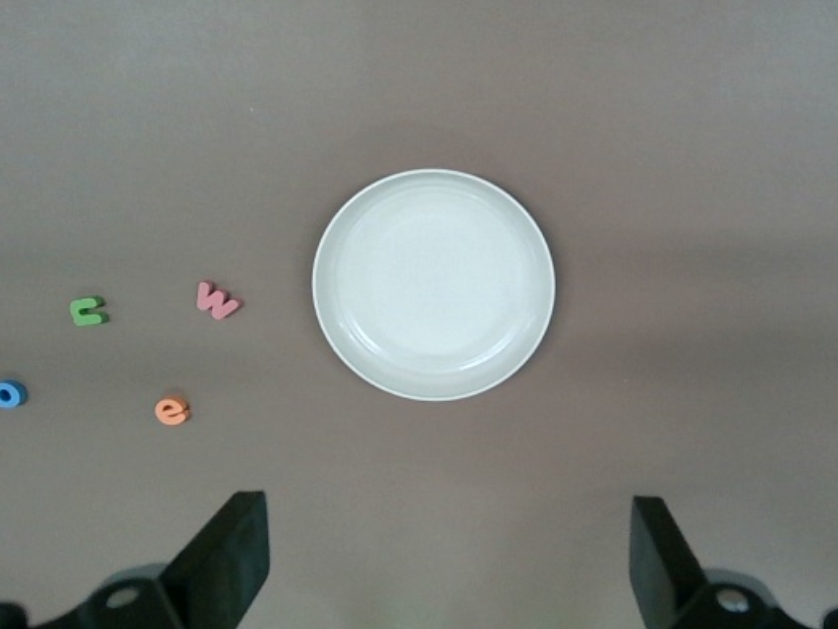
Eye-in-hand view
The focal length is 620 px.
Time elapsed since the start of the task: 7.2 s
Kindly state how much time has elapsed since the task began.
7.2 seconds
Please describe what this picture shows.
A round, pale plate rests on a plain grey-brown surface with four small colourful letter-shaped pieces to its left and two dark gripper fingers at the lower edge.
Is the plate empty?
Yes, there is nothing on the plate.
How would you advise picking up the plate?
Grip it gently by the rim.
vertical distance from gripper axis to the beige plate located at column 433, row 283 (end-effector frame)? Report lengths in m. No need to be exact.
up: 0.02
